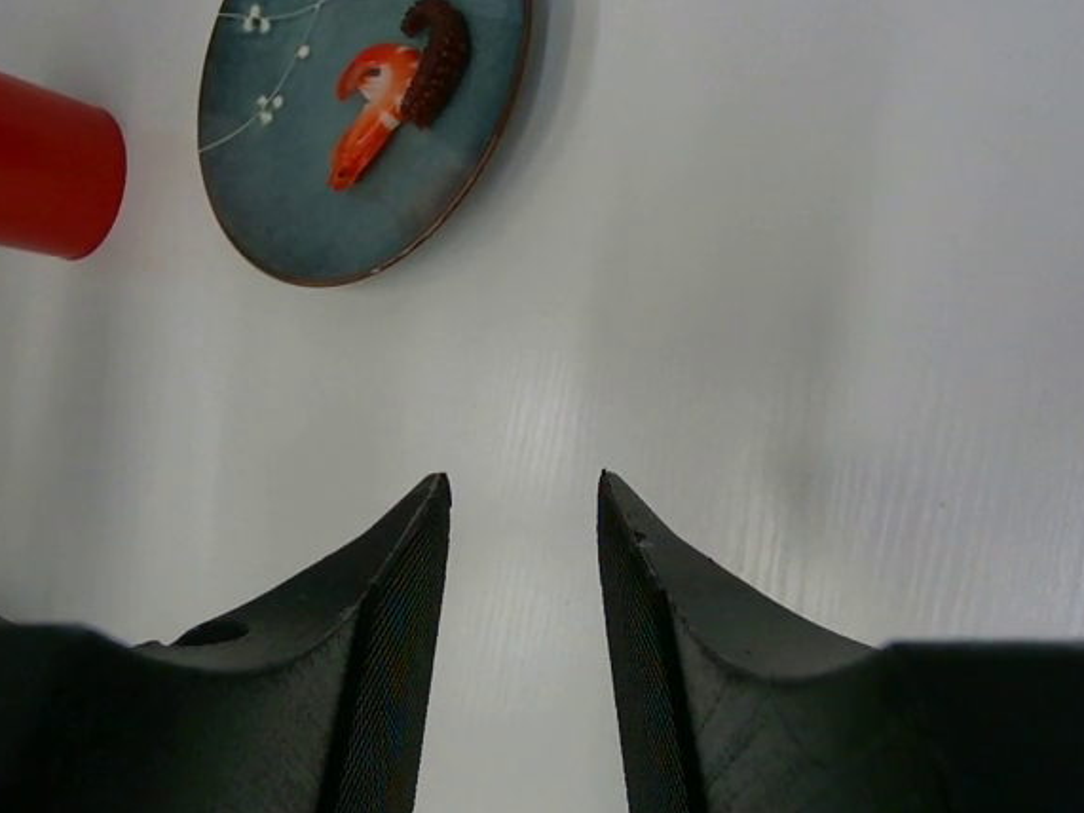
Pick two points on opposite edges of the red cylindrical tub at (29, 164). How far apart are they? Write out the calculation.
True span ≈ 9.7 cm
Opposite edges: (0, 244), (34, 86)
Span in the image = √((34 − 0)² + (244 − 86)²) = 162 px
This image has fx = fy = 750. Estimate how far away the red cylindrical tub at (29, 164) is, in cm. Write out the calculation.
Depth = focal length × true span / span in the image = 750 × 9.7 / 162 = 44.9 cm
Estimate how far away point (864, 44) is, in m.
0.256
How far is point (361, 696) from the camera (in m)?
0.071
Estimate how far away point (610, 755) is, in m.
0.289
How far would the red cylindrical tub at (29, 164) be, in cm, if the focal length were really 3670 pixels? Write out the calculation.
Depth = focal length × true span / span in the image = 3670 × 9.7 / 162 = 219.7 cm
